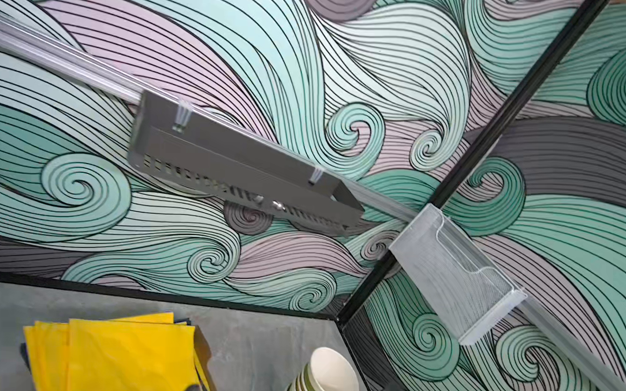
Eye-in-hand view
Which has the lower depth value, pixel 327,168 or pixel 79,171? Answer in a sentence.
=> That's pixel 79,171.
For pixel 326,307 and pixel 237,312, which is farther from the camera? Answer in a sentence.
=> My answer is pixel 326,307.
Is pixel 620,284 located more distant from the camera compared to pixel 219,22?
=> Yes
depth of pixel 175,18
Answer in a sentence.
=> The depth is 46.1 centimetres.
